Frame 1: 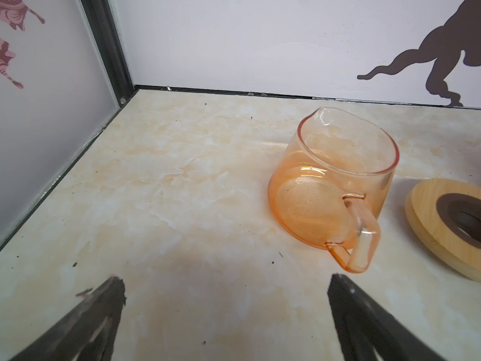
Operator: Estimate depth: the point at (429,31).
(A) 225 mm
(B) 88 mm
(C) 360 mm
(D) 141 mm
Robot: (C) 360 mm
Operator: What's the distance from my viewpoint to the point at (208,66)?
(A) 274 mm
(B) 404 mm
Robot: (B) 404 mm
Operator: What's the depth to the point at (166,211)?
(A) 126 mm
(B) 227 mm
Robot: (B) 227 mm
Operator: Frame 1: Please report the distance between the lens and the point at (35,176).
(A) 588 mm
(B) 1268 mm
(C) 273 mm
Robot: (C) 273 mm
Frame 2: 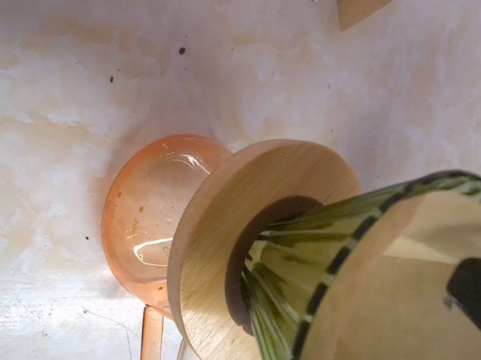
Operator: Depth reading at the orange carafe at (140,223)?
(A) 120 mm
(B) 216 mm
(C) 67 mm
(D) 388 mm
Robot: (B) 216 mm
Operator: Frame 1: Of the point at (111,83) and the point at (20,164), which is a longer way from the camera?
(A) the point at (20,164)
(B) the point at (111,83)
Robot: (B) the point at (111,83)
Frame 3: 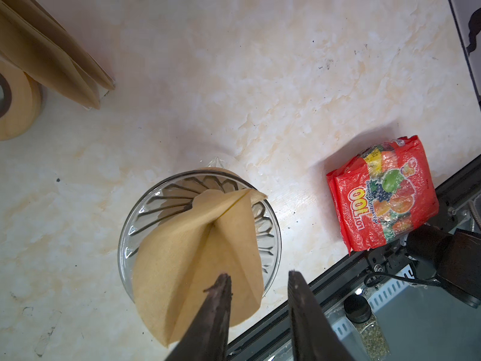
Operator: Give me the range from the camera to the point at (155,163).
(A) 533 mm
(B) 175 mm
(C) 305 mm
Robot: (C) 305 mm
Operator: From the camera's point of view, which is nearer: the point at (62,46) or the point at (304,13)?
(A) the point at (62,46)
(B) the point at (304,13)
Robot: (A) the point at (62,46)
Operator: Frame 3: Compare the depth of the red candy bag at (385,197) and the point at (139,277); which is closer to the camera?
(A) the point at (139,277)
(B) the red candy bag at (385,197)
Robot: (A) the point at (139,277)
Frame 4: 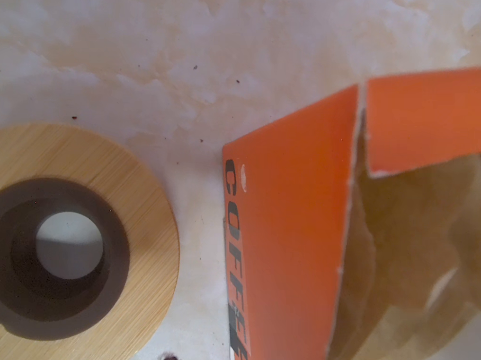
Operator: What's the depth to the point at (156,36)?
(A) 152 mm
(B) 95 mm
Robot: (A) 152 mm
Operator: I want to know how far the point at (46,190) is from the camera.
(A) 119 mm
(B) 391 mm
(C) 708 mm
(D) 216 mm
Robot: (A) 119 mm
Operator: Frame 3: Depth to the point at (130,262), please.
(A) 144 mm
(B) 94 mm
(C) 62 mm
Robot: (A) 144 mm
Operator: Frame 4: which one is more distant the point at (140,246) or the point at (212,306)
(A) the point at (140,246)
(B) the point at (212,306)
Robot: (B) the point at (212,306)
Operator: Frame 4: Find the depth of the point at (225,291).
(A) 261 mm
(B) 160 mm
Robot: (B) 160 mm
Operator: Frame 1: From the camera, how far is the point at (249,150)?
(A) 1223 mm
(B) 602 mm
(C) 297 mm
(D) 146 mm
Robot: (C) 297 mm
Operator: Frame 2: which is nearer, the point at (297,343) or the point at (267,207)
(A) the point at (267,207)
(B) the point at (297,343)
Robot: (B) the point at (297,343)
